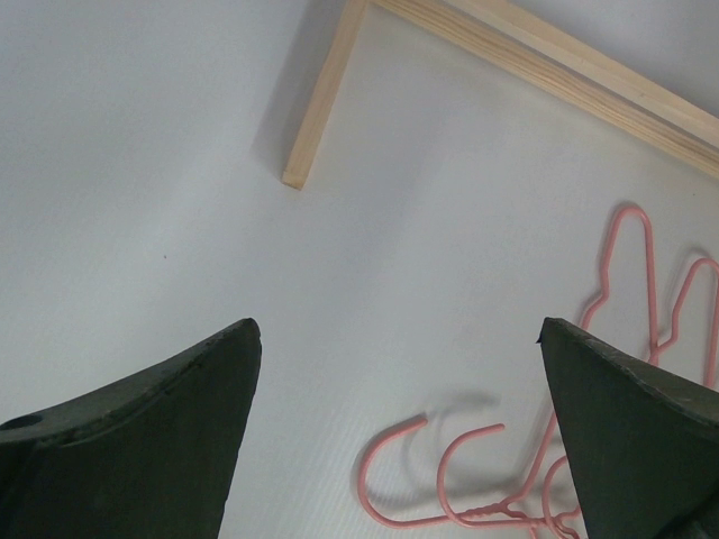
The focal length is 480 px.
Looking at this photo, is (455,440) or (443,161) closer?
(455,440)

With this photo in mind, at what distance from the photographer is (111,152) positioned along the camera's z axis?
260mm

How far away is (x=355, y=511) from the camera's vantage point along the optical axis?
0.266 m

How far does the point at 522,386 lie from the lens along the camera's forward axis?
30.0 centimetres

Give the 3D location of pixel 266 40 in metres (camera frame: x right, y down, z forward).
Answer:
(-0.053, -0.133, 0.287)

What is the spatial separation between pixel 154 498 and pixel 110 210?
0.201 meters

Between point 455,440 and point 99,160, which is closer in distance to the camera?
point 99,160

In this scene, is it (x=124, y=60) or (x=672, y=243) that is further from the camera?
(x=672, y=243)

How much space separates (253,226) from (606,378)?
212 millimetres

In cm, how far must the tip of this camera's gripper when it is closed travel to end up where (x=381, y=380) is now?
13.8

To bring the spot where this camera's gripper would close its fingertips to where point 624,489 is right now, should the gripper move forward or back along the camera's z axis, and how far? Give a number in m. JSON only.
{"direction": "back", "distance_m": 0.059}

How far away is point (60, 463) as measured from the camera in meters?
0.067

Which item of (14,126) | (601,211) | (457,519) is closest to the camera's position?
(14,126)

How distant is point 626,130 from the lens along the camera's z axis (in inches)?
13.28

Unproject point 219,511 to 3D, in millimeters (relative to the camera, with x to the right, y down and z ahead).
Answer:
(-34, 59, 120)

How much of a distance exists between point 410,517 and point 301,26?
0.295 m

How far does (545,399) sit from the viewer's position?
30.3 centimetres

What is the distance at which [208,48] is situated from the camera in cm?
27.8

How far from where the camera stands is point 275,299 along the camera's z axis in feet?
0.887

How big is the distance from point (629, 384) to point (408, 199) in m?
0.220

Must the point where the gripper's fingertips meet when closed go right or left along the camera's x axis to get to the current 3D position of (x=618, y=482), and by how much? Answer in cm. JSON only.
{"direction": "right", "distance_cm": 3.9}

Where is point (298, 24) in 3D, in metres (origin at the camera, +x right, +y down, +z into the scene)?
(-0.036, -0.147, 0.293)

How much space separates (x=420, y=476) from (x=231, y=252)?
0.547 feet

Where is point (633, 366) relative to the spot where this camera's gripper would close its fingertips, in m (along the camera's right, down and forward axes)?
(0.045, 0.002, -0.052)

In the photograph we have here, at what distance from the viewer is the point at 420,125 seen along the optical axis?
0.304 m

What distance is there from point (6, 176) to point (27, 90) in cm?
4.5

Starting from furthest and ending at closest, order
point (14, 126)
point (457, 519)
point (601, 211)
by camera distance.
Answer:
point (601, 211) > point (457, 519) > point (14, 126)
